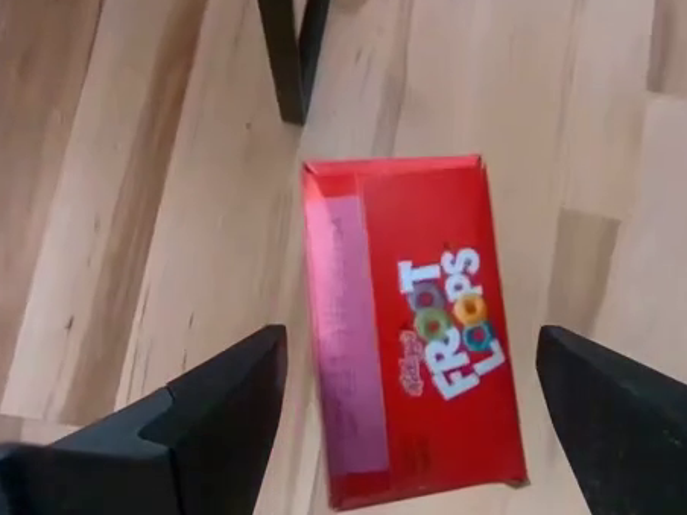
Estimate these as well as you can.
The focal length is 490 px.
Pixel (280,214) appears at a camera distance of 23.0 cm.
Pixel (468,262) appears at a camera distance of 10.5 cm.
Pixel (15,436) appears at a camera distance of 21.0 cm.
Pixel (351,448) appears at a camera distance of 9.9 cm.
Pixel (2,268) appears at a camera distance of 21.8 cm.
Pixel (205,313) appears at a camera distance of 22.1 cm.
